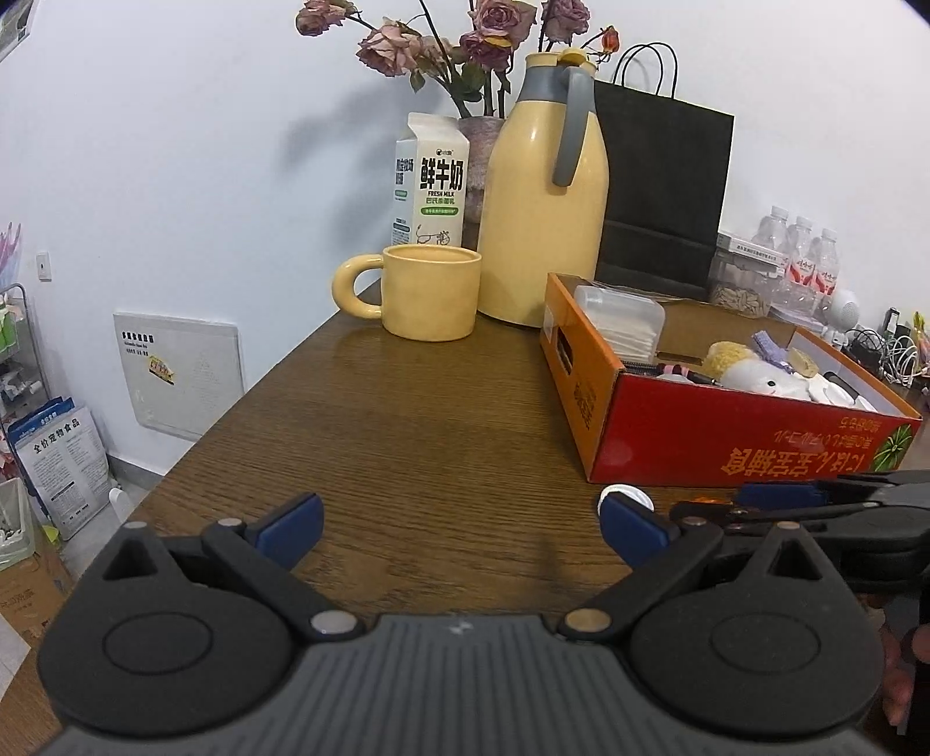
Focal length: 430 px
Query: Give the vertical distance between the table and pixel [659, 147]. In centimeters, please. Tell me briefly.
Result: It's 24.2 cm up.
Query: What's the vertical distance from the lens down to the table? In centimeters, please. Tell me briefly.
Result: The camera is at 15.0 cm.
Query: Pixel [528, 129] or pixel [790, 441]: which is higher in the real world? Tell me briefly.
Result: Pixel [528, 129] is higher.
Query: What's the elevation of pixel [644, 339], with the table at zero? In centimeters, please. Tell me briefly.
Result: Its height is 3.0 cm.
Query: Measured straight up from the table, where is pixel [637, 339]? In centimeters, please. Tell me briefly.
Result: Its height is 2.9 cm.
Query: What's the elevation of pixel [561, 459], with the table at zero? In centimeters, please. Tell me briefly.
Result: It's 0.0 cm up.
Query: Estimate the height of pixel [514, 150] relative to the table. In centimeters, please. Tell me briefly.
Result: It's 18.7 cm up.
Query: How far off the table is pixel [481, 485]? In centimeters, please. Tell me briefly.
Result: It's 0.0 cm up.
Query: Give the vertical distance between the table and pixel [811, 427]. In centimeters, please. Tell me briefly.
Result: It's 5.3 cm up.
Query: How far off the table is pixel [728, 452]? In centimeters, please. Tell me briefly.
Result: It's 3.0 cm up.
